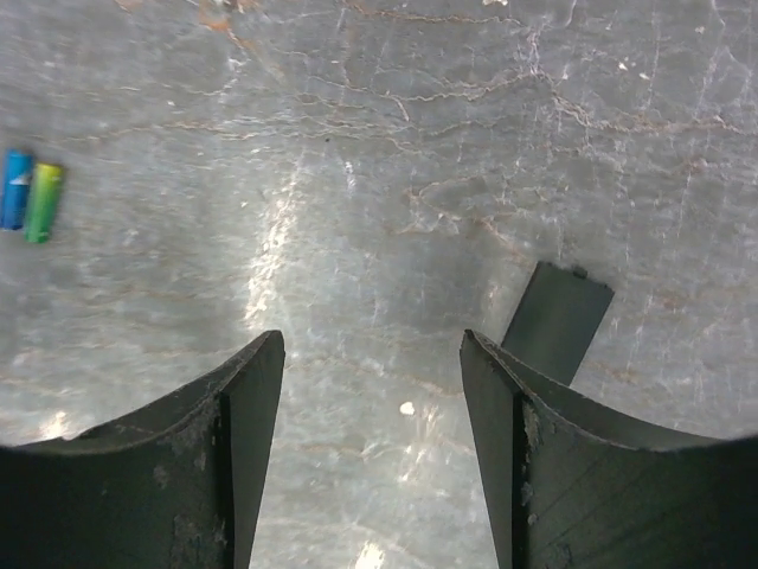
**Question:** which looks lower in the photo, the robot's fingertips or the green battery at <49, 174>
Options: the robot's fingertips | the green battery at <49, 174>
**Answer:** the robot's fingertips

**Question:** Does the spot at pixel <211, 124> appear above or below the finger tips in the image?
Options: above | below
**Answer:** above

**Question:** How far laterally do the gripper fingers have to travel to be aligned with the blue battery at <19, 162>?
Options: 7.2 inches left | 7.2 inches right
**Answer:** 7.2 inches left

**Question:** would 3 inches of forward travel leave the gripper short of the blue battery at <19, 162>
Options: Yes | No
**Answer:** Yes

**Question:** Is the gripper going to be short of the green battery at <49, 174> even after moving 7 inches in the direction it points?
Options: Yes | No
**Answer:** No

